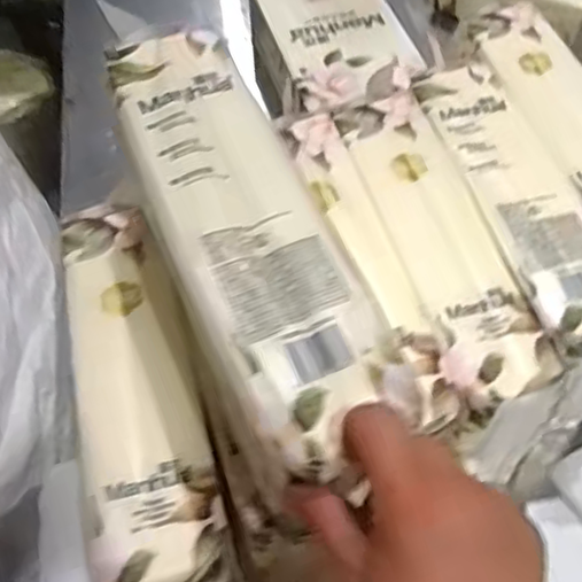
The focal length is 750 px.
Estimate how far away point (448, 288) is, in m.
0.629
